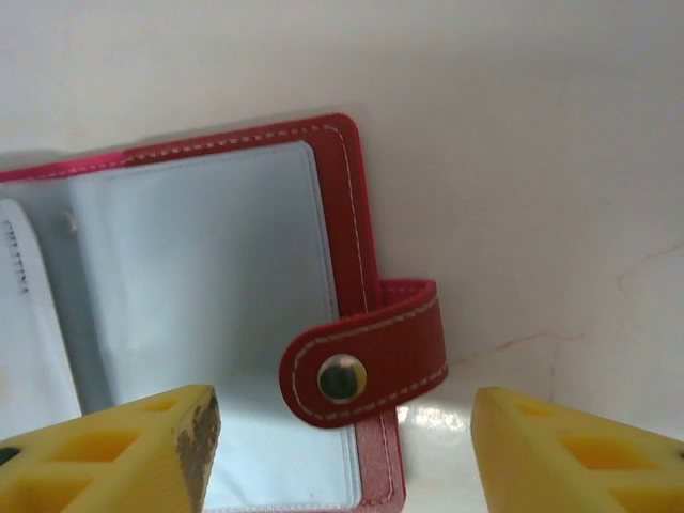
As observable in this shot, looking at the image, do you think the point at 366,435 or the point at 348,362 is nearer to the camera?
the point at 348,362

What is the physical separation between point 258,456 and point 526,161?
4.16 inches

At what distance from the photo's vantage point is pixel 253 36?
10.1 centimetres

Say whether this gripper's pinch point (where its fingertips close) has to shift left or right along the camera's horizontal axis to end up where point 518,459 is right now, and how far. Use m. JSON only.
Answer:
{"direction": "right", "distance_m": 0.029}

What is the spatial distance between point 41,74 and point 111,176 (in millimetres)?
32

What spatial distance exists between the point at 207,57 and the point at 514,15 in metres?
0.07

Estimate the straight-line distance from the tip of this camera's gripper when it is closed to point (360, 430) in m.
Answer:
0.02

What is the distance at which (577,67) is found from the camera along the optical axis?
0.10m

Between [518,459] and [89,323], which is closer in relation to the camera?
[518,459]

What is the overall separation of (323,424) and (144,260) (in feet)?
0.21

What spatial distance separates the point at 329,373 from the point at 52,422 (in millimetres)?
88

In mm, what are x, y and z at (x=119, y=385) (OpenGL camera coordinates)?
(-62, -36, -117)

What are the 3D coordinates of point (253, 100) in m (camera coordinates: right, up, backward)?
(-0.021, 0.039, -0.104)

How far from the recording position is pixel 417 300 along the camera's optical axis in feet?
0.29

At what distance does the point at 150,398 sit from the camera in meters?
0.08

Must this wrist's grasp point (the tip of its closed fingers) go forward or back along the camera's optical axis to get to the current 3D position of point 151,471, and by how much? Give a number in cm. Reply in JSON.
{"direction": "back", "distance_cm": 3.0}

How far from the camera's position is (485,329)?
108mm

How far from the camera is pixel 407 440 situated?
11.4 cm

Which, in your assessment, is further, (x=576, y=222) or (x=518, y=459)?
(x=576, y=222)

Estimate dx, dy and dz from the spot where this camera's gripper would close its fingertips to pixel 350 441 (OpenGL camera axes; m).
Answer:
(0.001, -0.017, -0.020)

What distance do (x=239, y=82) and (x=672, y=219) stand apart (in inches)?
4.32

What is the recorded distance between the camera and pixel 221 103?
10.5cm

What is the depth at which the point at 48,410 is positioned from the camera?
0.12 m

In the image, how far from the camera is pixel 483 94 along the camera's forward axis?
0.10 metres

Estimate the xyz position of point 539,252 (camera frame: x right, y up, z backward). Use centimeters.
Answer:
(4.9, 0.1, -10.3)
